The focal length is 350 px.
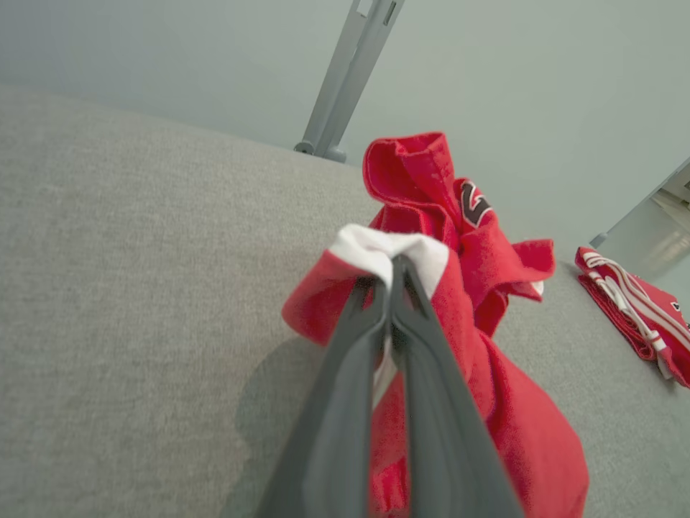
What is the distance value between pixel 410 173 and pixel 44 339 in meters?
0.165

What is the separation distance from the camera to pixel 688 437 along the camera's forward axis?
0.287 m

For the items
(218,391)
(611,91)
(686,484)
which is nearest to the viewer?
(218,391)

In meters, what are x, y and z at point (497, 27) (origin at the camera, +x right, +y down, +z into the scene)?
(0.265, -0.402, 0.564)

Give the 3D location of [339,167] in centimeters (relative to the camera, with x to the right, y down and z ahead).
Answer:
(-0.5, -9.9, 37.3)

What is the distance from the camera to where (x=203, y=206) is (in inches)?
9.24

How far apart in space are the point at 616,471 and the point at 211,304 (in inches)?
11.15

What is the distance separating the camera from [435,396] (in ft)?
0.211

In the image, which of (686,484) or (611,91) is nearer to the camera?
(686,484)

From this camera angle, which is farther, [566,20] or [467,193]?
[566,20]

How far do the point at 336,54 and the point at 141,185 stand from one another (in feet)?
1.466

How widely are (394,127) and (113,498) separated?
2.206 feet

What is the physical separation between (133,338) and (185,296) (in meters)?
0.031

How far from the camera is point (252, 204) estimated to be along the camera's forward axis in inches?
10.03

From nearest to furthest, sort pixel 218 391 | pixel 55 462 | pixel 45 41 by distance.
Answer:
pixel 55 462, pixel 218 391, pixel 45 41

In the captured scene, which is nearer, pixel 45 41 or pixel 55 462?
pixel 55 462

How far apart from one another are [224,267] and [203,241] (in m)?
0.023

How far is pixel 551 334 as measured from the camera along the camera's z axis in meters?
0.295

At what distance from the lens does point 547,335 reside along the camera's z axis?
0.290 meters

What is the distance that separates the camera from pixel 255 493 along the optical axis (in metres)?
0.140

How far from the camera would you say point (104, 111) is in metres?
0.274

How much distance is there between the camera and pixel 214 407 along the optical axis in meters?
0.155

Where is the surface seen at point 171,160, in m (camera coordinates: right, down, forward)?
(-0.125, -0.071, 0.258)
